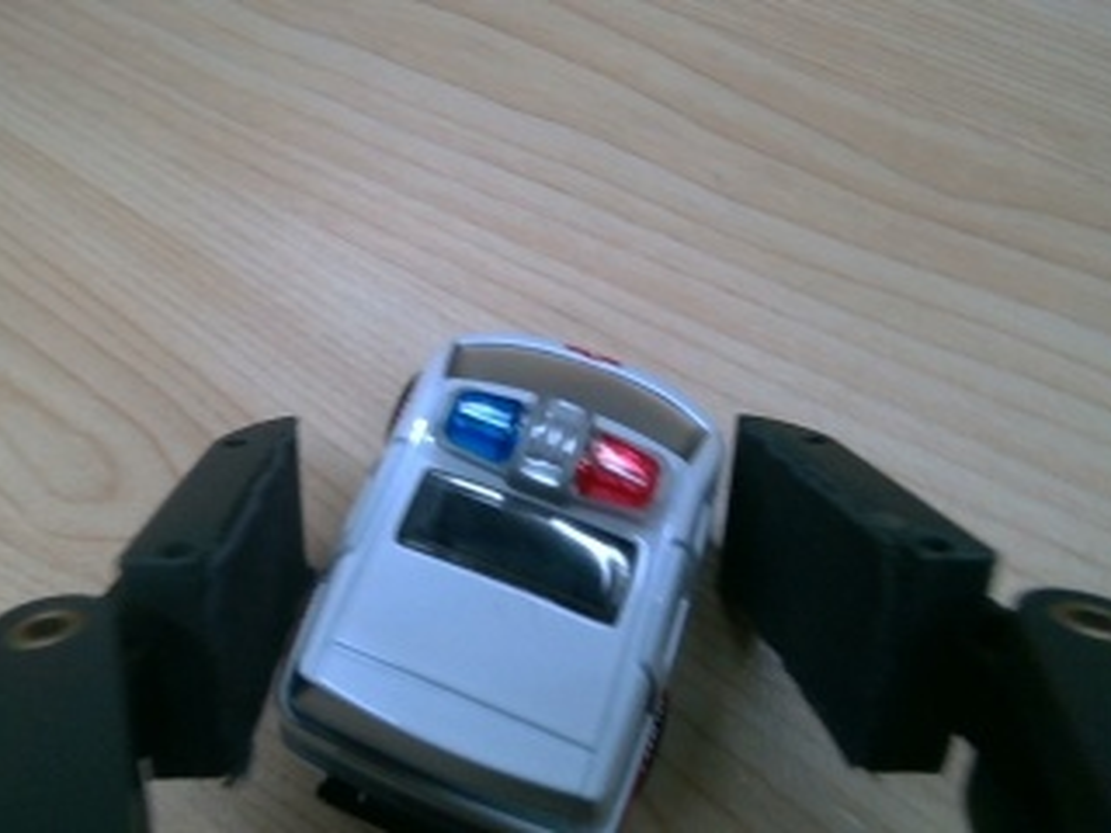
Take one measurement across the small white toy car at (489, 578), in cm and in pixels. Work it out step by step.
Actual size ≈ 3.5 cm
Opposite edges: (345, 530), (678, 641)
Size in the image = √((678 − 345)² + (641 − 530)²) = 351 px
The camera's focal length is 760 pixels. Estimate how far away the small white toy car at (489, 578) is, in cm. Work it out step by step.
Depth = focal length × actual size ÷ size in the image = 760 × 3.5 ÷ 351 = 7.6 cm
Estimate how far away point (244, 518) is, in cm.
7.1
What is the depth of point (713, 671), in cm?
10.2
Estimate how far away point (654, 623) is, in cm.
7.3
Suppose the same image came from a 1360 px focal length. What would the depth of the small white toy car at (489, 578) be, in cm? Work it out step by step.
Depth = focal length × actual size ÷ size in the image = 1360 × 3.5 ÷ 351 = 13.6 cm
